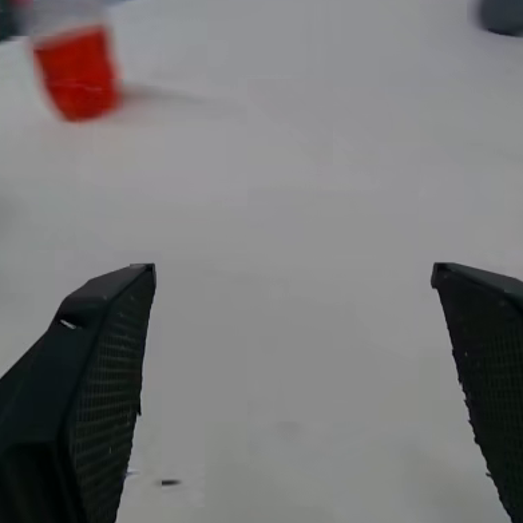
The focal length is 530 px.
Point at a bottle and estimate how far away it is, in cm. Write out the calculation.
Pixel: (62, 11)
Endpoints: (31, 44), (106, 28)
Size in the image = √((106 − 31)² + (44 − 28)²) = 77 px
Actual size ≈ 6.2 cm
Depth = focal length × actual size ÷ size in the image = 530 × 6.2 ÷ 77 = 42.7 cm
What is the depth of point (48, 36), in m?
0.406
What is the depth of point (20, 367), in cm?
6.6
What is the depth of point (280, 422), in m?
0.188
